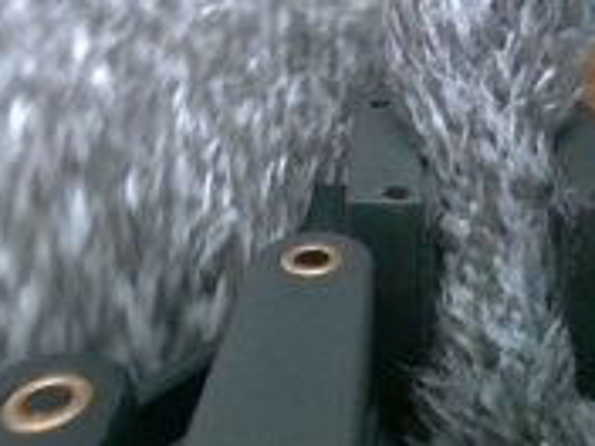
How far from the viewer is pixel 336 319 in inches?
2.60

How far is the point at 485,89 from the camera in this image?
3.31 inches

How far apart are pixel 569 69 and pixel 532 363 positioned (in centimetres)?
3.6

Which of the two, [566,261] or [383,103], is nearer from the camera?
[566,261]

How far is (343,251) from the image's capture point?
76 millimetres

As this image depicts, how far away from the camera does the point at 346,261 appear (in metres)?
0.074

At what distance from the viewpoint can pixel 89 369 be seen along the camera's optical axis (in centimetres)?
6.7

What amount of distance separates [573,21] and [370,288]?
0.141ft

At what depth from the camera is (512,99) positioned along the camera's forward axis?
0.083 meters

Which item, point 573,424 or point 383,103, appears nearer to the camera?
point 573,424

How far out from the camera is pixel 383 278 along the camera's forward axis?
80mm

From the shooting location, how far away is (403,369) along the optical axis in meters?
0.082

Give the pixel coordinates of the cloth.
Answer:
[45,126]

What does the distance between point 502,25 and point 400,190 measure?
0.024 metres

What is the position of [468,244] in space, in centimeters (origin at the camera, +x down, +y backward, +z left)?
(0.3, -8.1, -1.9)

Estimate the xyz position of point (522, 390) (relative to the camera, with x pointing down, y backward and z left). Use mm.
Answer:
(17, -75, -23)
